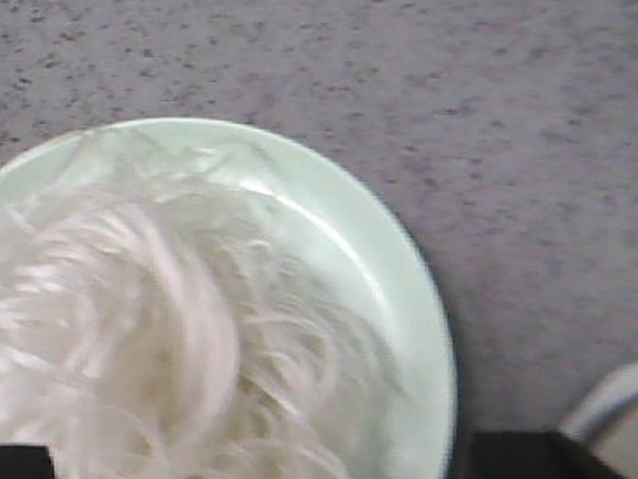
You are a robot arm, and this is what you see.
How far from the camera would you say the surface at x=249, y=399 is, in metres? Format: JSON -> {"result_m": 0.232}
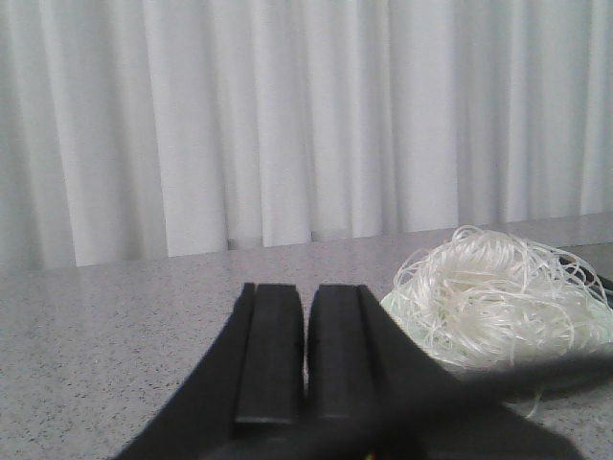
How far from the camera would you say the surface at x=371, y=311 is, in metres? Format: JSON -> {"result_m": 0.099}
